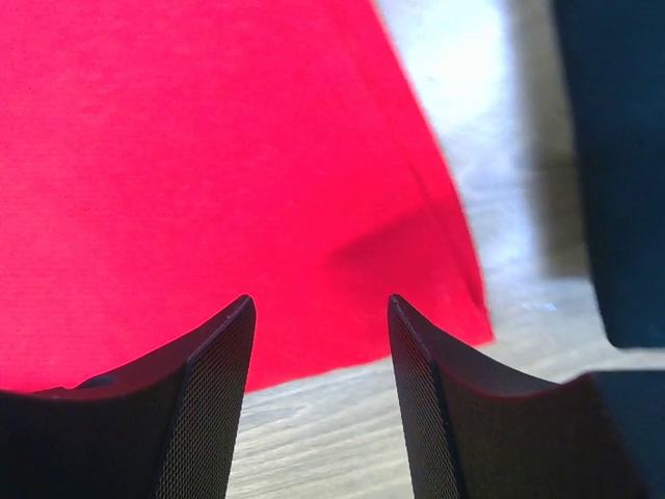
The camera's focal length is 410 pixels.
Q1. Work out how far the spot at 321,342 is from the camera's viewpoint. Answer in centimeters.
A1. Estimated at 20.7 centimeters.

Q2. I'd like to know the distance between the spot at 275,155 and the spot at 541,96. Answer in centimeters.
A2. I'd say 11.3 centimeters.

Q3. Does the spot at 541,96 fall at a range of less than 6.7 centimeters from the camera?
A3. No.

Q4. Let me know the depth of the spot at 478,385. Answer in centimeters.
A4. Looks like 7.1 centimeters.

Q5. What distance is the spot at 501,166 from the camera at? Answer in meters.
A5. The spot at 501,166 sits about 0.170 meters away.

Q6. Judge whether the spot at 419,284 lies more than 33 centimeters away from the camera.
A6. No.

